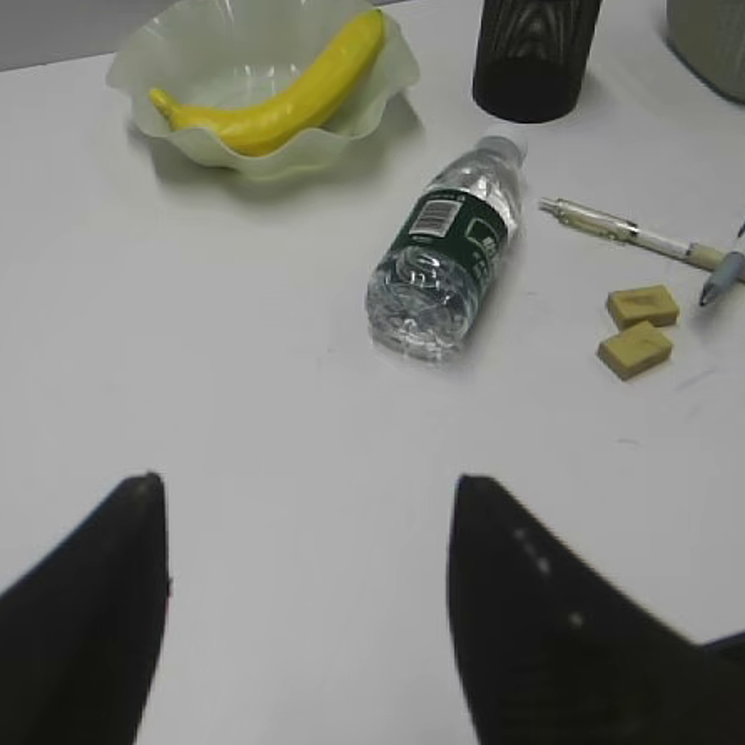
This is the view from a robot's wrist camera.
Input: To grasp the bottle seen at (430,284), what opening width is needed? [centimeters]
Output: 5.6 cm
